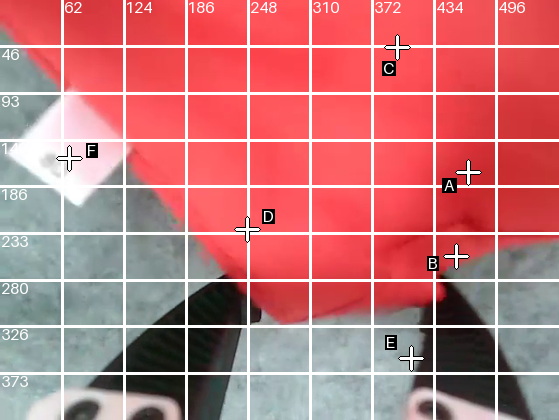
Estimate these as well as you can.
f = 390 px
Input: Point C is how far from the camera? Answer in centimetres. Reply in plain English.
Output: It's about 8.6 centimetres away.
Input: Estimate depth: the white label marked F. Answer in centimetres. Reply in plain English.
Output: Around 9.6 centimetres.
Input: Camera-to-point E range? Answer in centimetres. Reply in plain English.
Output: Roughly 13.9 centimetres from the viewpoint.
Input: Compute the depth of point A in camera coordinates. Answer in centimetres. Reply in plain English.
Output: It's 9.7 centimetres away.
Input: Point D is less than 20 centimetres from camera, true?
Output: Yes.
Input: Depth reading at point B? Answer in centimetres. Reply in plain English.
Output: 10.9 centimetres, roughly.
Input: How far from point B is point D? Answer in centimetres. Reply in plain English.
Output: About 5.8 centimetres.
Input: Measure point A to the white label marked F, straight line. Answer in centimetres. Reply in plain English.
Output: I'd say 9.8 centimetres.
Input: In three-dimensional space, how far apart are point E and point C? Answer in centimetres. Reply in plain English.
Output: Straight line: 10.4 centimetres.
